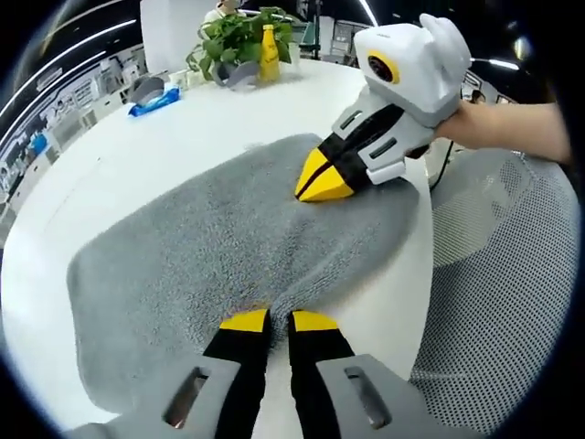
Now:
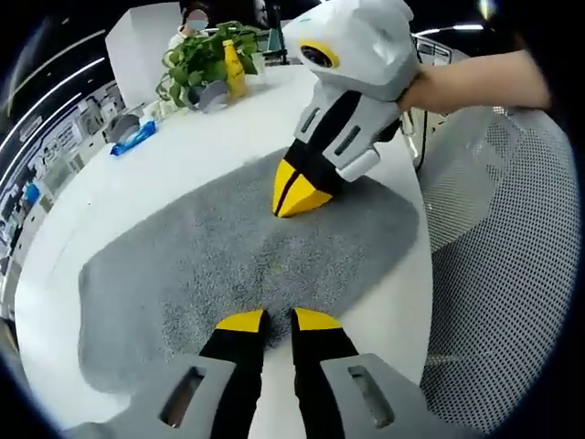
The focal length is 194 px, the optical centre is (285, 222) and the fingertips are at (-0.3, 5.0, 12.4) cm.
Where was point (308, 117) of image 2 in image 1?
[349, 116]
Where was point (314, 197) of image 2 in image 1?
[340, 189]
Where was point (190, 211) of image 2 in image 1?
[207, 188]
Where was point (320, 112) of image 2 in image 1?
[361, 115]
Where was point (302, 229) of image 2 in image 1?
[320, 215]
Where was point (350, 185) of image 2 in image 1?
[374, 185]
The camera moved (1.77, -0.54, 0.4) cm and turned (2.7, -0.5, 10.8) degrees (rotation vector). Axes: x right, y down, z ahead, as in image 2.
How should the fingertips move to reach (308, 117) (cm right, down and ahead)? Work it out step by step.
In image 1: (349, 116)
Lens distortion: too large to triangulate
Depth ≈ 14.9 cm
Right of the camera ≈ 2.0 cm
Down from the camera ≈ -9.0 cm
From the fingertips = (right, down, depth) - fingertips = (2.0, -9.0, 14.9) - (-0.3, 5.0, 12.4) = (2.3, -14.0, 2.5) cm
Between the fingers? no
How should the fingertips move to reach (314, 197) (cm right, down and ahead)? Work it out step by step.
In image 1: (340, 189)
Lens distortion: small
Without the rotation = (340, 189) rotated by (-2.7, 0.5, -10.8) degrees = (335, 188)
Disparity in x = 335 - 314 = 21 px
Pixels from centre = 335 - 285 = 50 px
Depth = (focal length × move right - pixels from centre × move ahead) / disparity = (194 × 1.77 - 50 × 0.4) / 21 = (343.38 - 20) / 21 = 323.38 / 21 = 15.4 cm
Right of the camera = (x - centre x) × depth / focal length = (314 - 285) × 15.4 / 194 = 2.3 cm
Down from the camera = (y - centre y) × depth / focal length = (197 - 222) × 15.4 / 194 = -2.0 cm
From the fingertips = (right, down, depth) - fingertips = (2.3, -2.0, 15.4) - (-0.3, 5.0, 12.4) = (2.6, -7.0, 3.0) cm
Between the fingers? no
